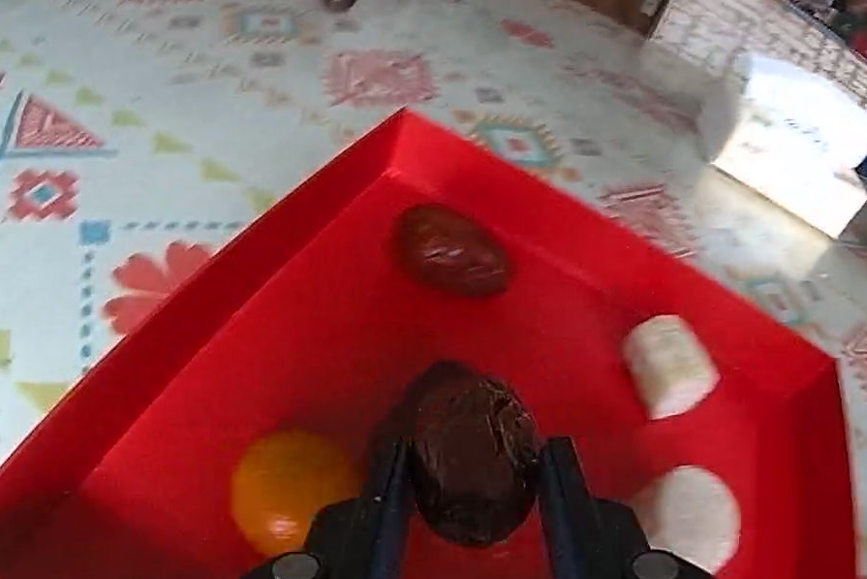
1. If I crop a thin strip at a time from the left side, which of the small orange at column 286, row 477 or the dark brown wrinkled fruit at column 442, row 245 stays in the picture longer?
the dark brown wrinkled fruit
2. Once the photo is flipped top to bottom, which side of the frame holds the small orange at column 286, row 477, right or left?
left
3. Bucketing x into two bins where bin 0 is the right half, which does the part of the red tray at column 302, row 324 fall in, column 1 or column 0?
column 1
